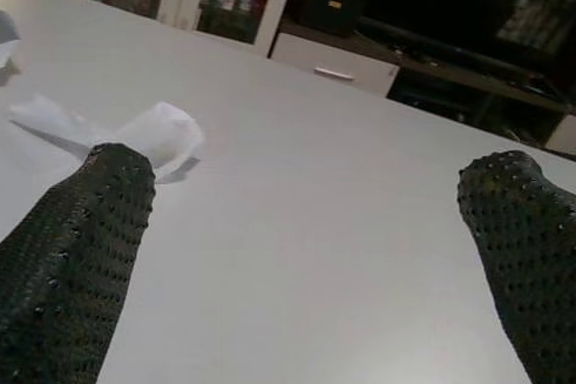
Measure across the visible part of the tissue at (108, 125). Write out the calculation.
Real size ~ 15.6 cm
Endpoints: (19, 102), (196, 149)
Apparent size = sqrt((196 - 19)**2 + (149 - 102)**2) = 183 px
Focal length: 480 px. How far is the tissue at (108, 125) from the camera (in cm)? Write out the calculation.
Depth = focal length * real size / apparent size = 480 * 15.6 / 183 = 40.9 cm
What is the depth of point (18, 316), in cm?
6.0
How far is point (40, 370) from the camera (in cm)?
6.7
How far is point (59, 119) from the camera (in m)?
0.393
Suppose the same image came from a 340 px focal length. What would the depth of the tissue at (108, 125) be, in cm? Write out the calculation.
Depth = focal length * real size / apparent size = 340 * 15.6 / 183 = 29.0 cm
